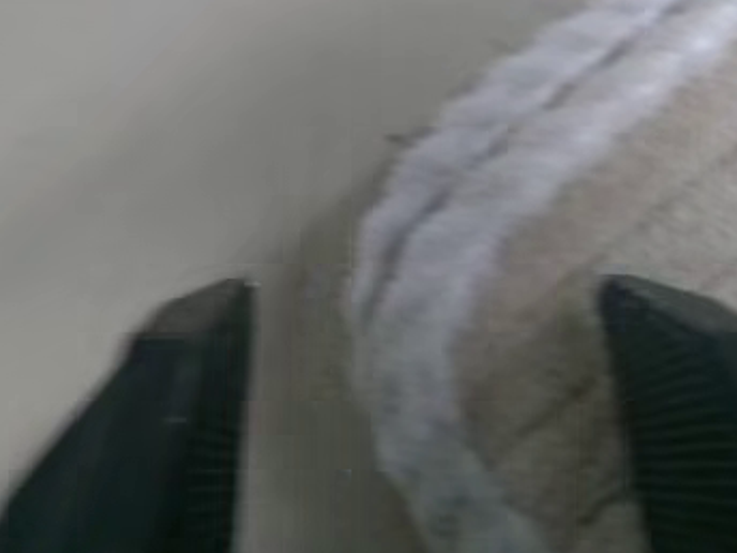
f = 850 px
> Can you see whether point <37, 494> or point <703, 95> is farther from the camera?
point <703, 95>
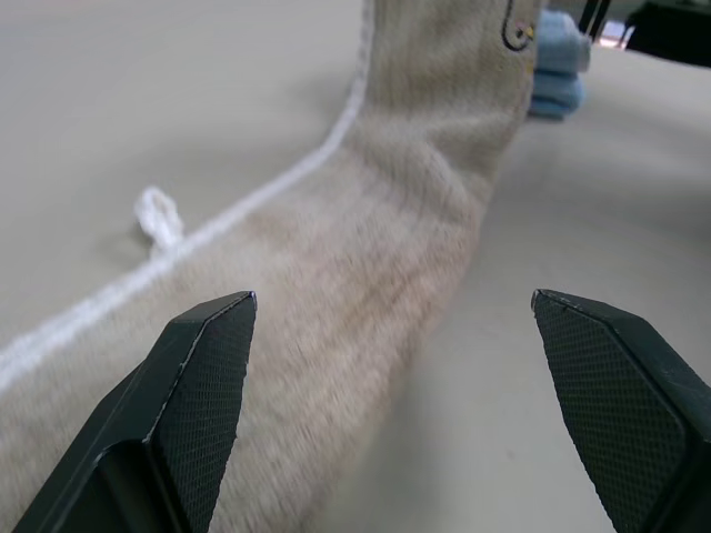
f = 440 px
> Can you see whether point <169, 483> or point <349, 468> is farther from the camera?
point <349, 468>
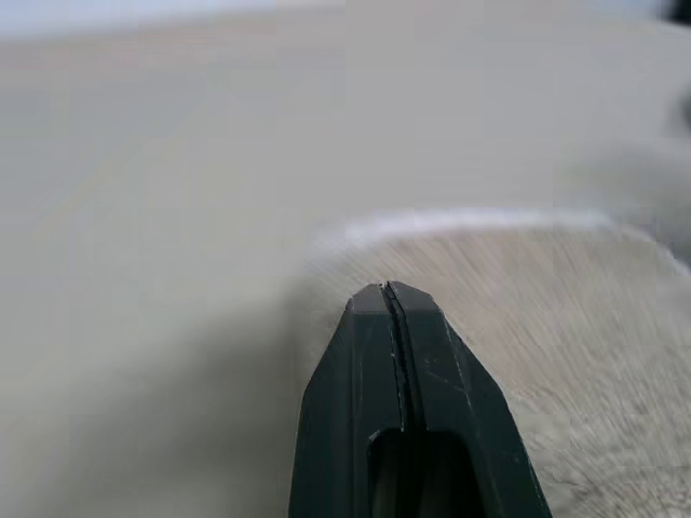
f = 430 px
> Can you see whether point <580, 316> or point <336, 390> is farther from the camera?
point <580, 316>
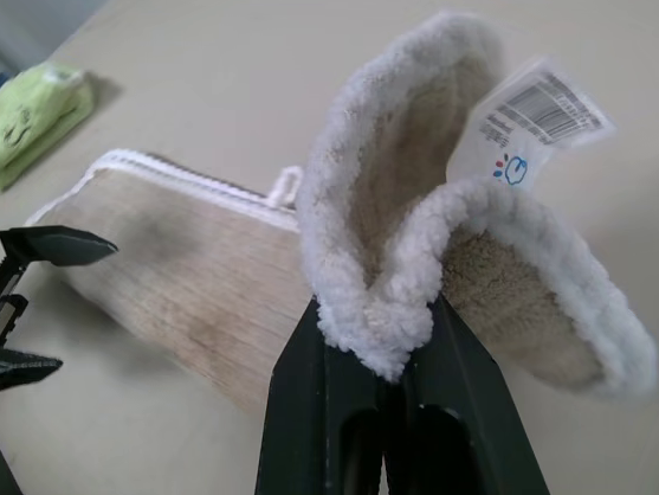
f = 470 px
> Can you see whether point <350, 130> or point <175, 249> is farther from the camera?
point <175, 249>
